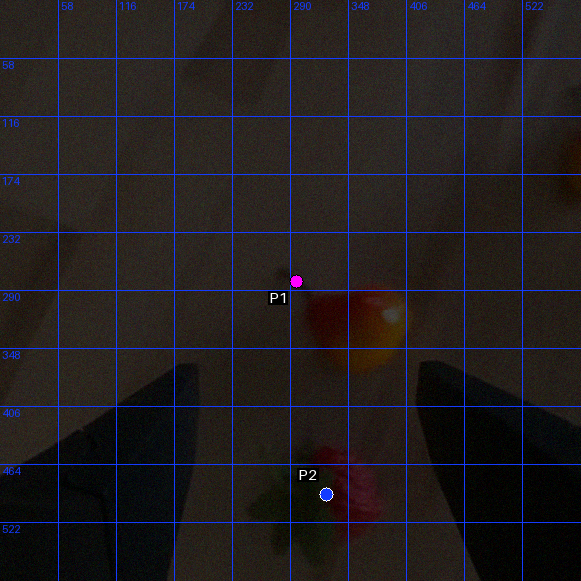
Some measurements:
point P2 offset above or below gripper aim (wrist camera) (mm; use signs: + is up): -62
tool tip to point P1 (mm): 92
